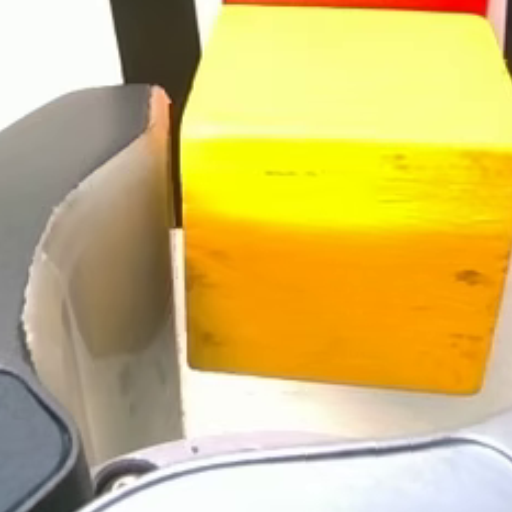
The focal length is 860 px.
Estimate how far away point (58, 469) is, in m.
0.065
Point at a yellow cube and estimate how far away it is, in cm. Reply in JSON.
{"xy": [357, 139], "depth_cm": 9.5}
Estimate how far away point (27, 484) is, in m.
0.064
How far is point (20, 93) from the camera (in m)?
0.198
